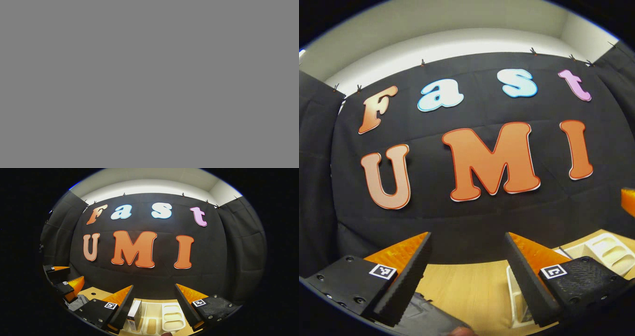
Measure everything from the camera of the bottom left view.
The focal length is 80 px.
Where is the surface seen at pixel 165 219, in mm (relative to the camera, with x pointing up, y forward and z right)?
(296, 566, 127)

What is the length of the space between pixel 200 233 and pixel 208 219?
0.25m

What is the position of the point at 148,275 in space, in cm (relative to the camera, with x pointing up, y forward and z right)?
(-21.2, 56.9, -0.4)

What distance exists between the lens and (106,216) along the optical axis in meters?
0.61

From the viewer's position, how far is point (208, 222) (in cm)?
53.8

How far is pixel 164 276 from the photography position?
55.7 cm

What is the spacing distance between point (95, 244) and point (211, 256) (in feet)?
3.53

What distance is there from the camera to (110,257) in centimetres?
59.4

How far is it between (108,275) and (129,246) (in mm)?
374

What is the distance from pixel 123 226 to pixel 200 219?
71.2 centimetres

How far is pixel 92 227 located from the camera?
0.61 metres

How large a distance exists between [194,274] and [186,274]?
0.251 feet

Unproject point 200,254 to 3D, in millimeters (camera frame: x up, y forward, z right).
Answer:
(-17, 532, 418)

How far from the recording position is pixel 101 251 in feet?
1.97

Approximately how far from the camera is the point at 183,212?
0.56 m

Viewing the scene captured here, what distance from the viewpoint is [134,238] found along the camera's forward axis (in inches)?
22.58

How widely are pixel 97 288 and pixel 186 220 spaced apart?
1.19m

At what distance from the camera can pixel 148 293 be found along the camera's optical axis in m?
0.58
